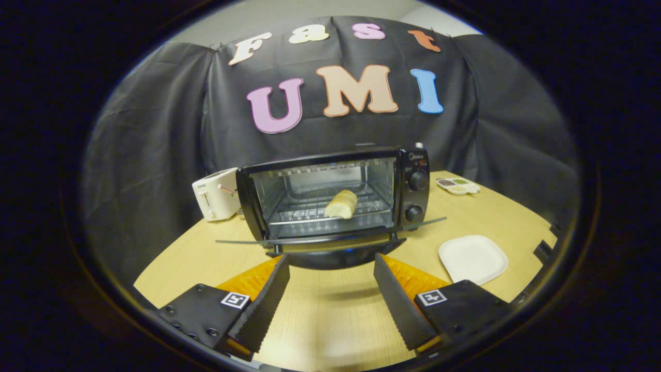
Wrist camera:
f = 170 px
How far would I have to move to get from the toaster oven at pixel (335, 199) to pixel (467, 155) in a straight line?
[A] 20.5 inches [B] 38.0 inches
B
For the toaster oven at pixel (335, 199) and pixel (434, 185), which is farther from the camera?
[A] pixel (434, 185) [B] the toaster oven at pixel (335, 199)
A
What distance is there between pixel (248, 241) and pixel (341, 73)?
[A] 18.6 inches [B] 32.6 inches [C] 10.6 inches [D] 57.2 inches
B
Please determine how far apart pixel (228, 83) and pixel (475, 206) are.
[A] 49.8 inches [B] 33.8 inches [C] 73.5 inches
A
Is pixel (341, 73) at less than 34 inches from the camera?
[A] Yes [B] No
A
